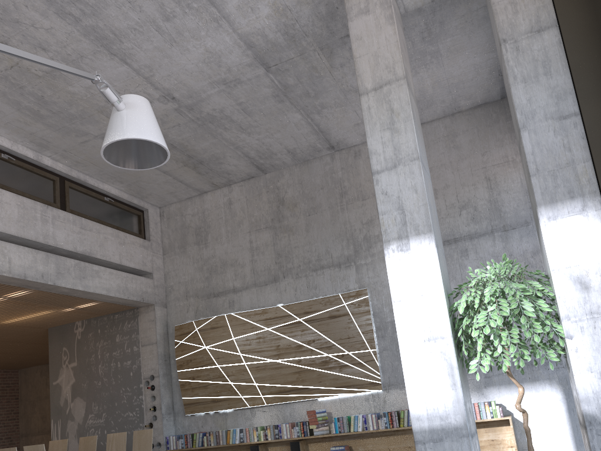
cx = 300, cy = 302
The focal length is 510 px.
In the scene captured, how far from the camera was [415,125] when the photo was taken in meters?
4.22

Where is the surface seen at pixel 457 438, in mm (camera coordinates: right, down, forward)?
(1136, 983, 3724)

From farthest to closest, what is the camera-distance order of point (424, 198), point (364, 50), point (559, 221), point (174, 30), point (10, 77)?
point (10, 77)
point (174, 30)
point (364, 50)
point (424, 198)
point (559, 221)

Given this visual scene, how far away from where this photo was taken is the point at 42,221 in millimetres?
7022

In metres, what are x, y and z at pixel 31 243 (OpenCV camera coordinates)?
(-3.62, -0.80, 6.94)

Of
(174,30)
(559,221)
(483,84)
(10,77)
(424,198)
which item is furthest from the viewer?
(483,84)

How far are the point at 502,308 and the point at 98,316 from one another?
759cm

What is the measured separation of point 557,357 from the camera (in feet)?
12.2

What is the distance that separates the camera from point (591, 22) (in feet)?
12.2

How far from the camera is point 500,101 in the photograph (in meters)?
7.27

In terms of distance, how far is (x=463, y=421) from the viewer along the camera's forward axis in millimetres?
3722

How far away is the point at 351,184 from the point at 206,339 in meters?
3.39

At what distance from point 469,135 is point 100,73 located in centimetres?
494

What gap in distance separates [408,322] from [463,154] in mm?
4376

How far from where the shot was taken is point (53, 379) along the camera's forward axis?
31.5 feet

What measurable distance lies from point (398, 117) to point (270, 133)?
355 centimetres

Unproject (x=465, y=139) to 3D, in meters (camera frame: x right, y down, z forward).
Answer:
(2.37, -2.35, 7.40)

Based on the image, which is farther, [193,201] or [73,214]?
[193,201]

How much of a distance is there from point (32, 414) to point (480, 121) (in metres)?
13.8

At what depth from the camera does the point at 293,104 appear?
22.2 feet

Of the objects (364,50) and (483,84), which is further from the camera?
(483,84)

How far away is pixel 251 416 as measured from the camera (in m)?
8.21

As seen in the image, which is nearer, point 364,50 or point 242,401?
point 364,50
